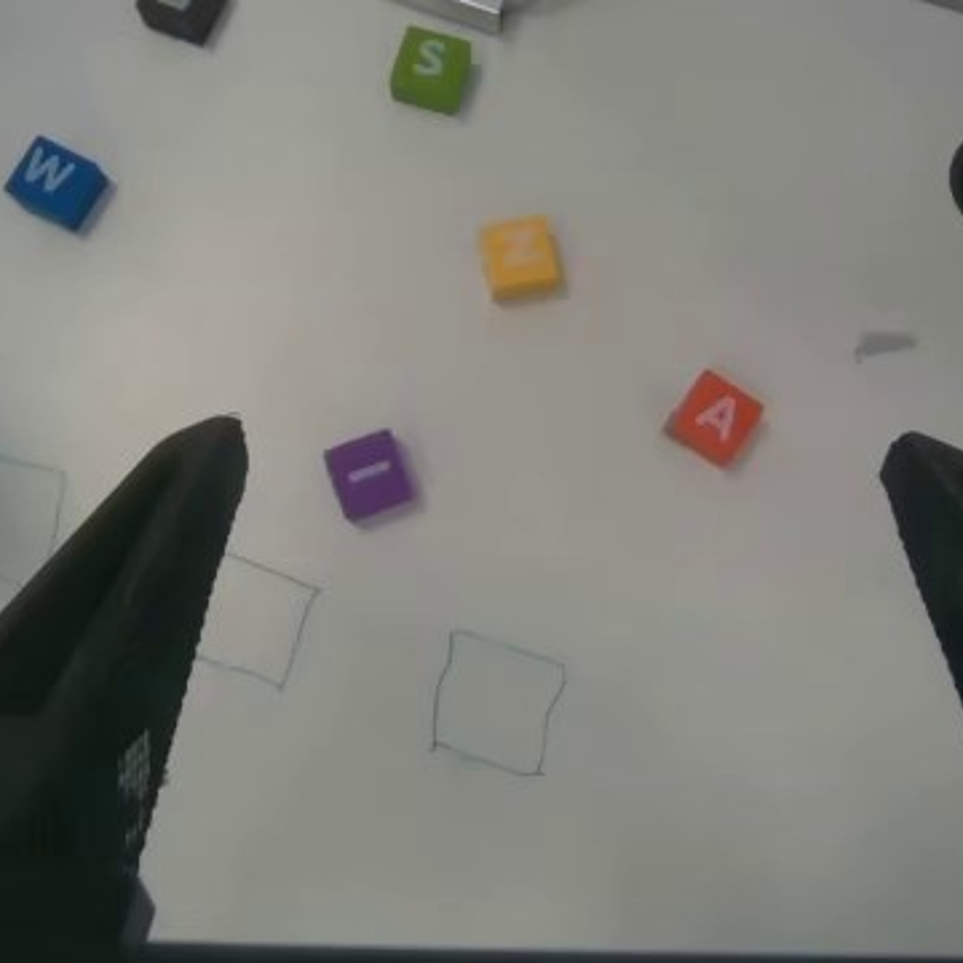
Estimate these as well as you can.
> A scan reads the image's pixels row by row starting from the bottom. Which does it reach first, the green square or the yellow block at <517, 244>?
the yellow block
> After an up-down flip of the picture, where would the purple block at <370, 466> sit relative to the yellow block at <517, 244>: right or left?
left
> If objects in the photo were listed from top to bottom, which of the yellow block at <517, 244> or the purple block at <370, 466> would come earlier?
the yellow block
